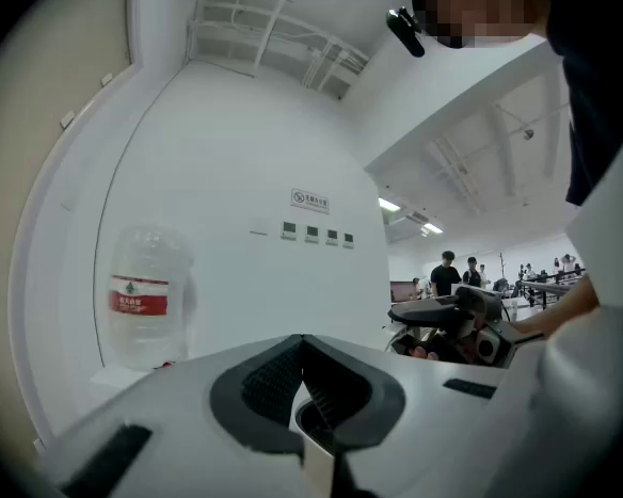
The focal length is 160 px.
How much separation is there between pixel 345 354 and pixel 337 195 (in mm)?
960

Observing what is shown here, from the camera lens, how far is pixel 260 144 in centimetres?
77.3

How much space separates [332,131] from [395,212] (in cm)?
355.9

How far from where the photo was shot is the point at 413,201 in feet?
12.305

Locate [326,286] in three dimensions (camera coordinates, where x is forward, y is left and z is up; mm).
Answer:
(773, -77, -183)

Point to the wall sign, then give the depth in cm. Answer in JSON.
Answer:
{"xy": [309, 199], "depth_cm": 83.9}

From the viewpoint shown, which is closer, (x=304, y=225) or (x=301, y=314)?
(x=301, y=314)

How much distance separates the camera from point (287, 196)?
77.7cm

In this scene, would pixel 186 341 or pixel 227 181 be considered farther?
pixel 227 181

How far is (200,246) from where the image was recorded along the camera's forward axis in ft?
1.765

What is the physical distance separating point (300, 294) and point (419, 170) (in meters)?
3.565

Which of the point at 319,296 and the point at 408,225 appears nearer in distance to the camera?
the point at 319,296

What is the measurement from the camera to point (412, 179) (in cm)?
308.0

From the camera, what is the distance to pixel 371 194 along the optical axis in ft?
3.707

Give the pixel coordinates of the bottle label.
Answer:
[137, 295]

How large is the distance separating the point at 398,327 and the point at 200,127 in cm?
108.9

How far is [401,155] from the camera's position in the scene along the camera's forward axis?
3.416 ft

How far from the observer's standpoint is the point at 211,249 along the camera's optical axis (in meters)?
0.560

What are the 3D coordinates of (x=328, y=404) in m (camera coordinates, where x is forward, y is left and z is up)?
(0.071, -0.011, -0.092)
